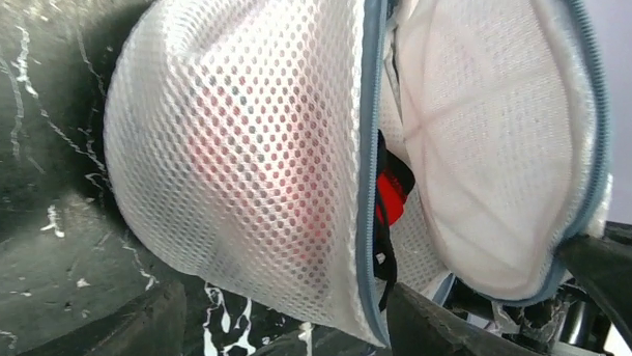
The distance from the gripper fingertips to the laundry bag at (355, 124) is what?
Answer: Roughly 5.8 cm.
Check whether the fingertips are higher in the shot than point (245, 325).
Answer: Yes.
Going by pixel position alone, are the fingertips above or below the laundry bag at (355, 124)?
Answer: Below.
